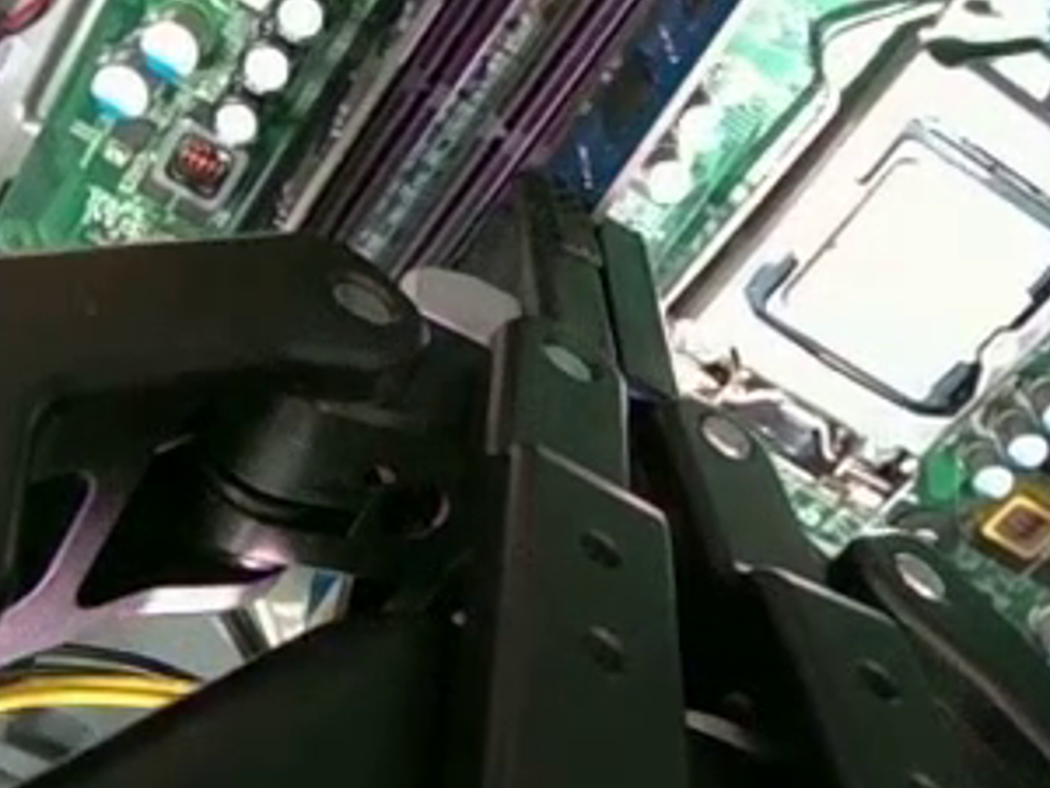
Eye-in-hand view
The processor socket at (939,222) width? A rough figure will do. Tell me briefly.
The processor socket at (939,222) measures 55 mm across.
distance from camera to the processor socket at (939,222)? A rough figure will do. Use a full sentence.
Judging by eye, the processor socket at (939,222) is 197 mm from the camera.
